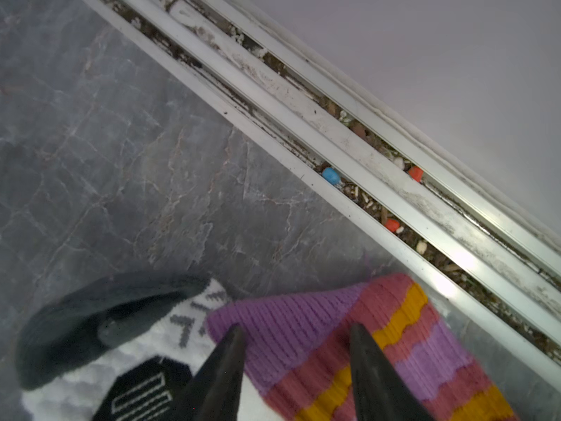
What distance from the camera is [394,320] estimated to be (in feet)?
0.312

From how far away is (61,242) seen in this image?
134 millimetres

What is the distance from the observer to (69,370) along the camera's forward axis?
0.102 metres

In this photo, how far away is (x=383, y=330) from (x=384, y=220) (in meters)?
0.046

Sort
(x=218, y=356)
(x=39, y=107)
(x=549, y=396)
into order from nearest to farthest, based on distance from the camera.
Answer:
1. (x=218, y=356)
2. (x=549, y=396)
3. (x=39, y=107)

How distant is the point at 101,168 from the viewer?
131 millimetres

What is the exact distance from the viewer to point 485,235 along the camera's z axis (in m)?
0.109

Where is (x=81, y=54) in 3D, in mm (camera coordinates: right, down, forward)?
(-108, -79, 133)

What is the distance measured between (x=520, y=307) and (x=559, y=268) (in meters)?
0.026

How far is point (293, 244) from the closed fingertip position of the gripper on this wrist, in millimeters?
39

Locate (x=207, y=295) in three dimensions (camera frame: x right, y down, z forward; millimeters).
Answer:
(-31, 35, 107)

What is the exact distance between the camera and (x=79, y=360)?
0.336 feet

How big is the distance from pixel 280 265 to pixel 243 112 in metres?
0.075

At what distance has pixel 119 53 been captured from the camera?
13.0 centimetres

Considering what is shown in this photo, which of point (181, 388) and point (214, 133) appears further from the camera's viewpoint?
point (214, 133)

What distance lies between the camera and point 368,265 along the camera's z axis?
0.112 meters

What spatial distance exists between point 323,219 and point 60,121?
0.492 feet

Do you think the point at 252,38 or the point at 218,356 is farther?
the point at 252,38

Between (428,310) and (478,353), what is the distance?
0.035 meters

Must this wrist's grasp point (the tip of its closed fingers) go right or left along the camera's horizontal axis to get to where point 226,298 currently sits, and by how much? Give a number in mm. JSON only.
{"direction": "left", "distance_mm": 31}

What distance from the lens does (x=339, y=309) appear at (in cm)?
9.7

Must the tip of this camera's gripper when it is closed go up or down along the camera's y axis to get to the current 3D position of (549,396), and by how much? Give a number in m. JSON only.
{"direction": "down", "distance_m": 0.030}

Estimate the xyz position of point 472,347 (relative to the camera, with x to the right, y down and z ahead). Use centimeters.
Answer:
(8.9, 5.9, 10.5)

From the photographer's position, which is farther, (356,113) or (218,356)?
(356,113)

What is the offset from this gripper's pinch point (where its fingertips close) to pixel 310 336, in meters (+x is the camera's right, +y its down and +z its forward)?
(0.006, -0.001, 0.000)

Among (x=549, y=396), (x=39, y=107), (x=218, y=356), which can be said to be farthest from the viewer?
(x=39, y=107)

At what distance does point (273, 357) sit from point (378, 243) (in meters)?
0.066
